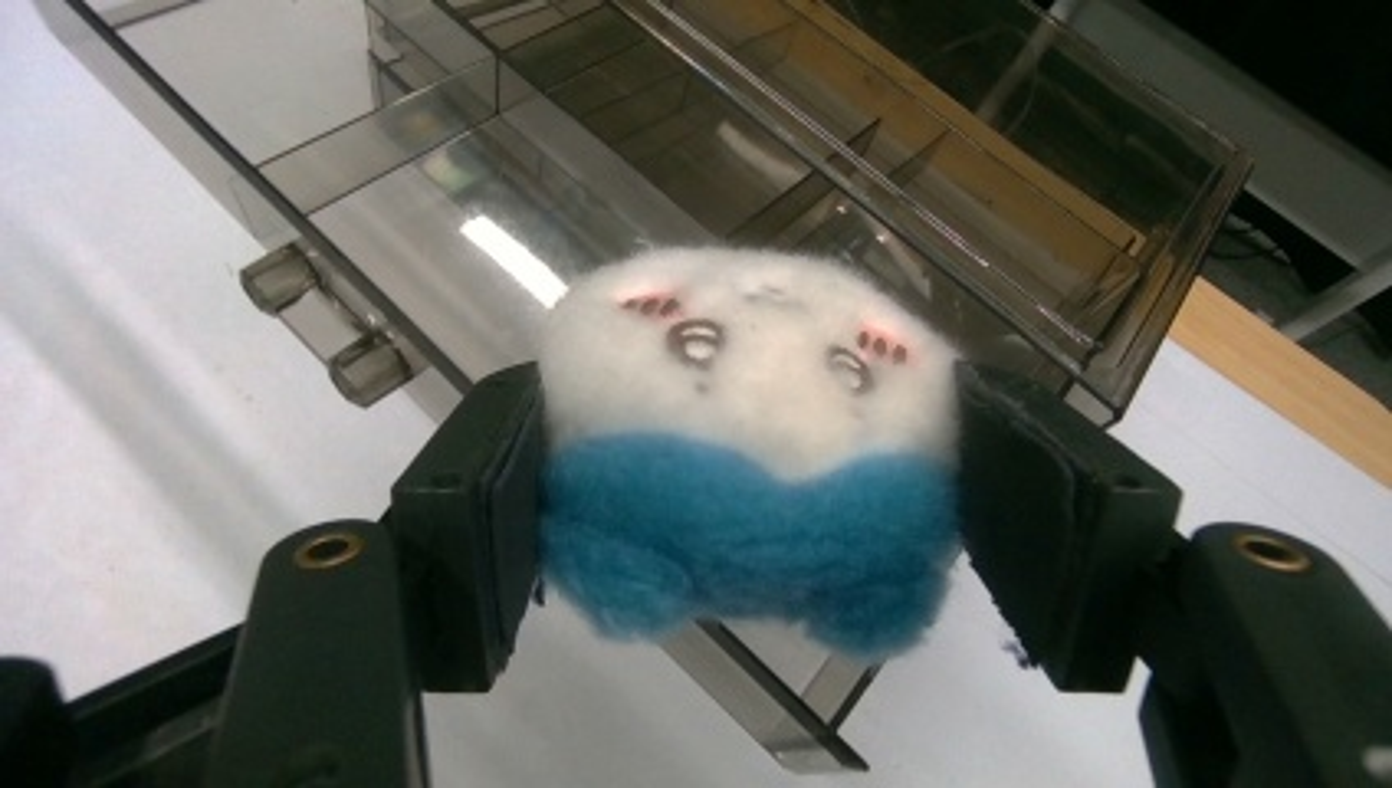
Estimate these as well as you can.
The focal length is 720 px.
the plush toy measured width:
0.05 metres
